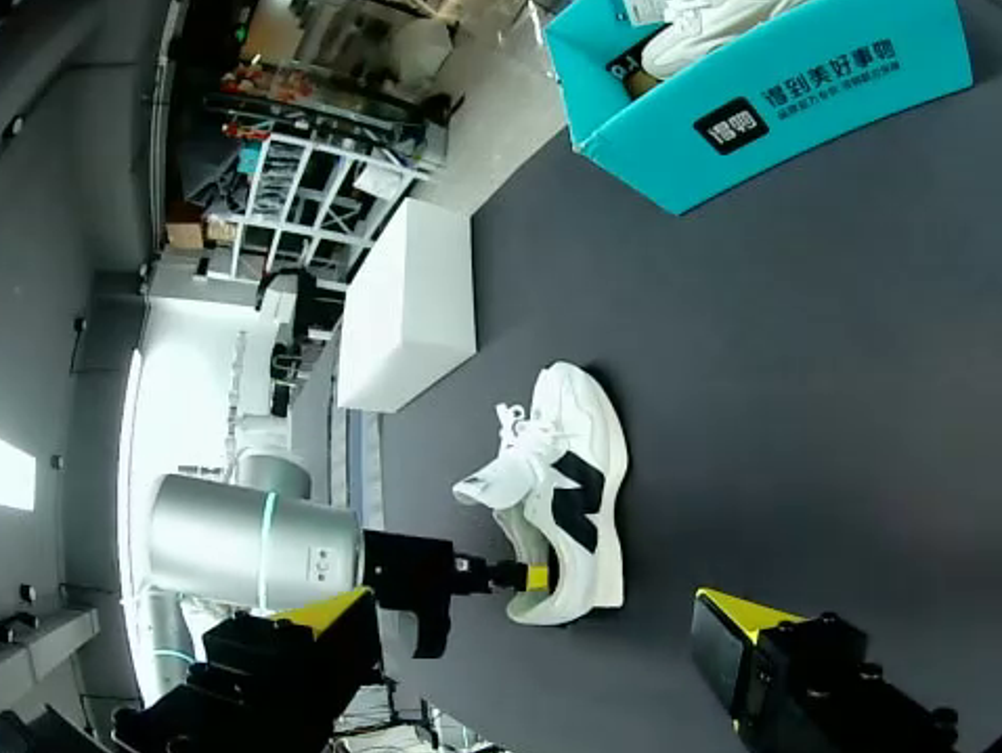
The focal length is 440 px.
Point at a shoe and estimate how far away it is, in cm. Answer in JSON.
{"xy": [550, 487], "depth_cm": 43.8}
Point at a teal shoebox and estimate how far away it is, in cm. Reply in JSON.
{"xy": [768, 110], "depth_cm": 26.1}
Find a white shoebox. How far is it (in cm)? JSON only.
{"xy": [409, 328], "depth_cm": 64.8}
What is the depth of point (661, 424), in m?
0.441
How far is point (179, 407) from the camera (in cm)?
346.9
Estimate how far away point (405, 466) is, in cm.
94.3
